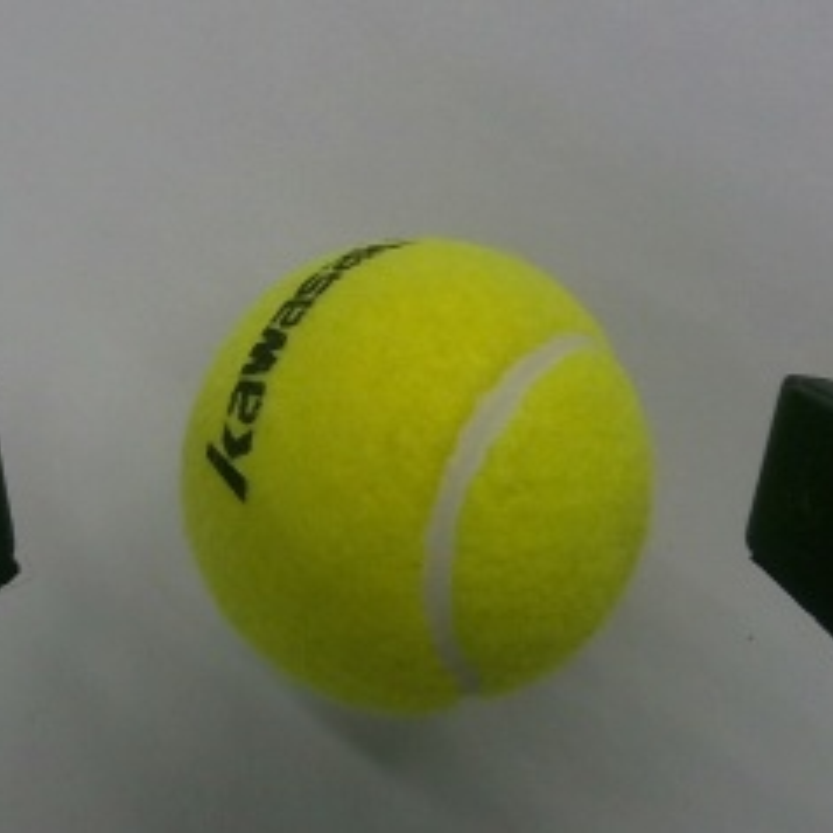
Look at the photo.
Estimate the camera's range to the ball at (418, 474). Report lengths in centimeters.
8.5 centimeters.
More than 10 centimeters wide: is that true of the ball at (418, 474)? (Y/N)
N
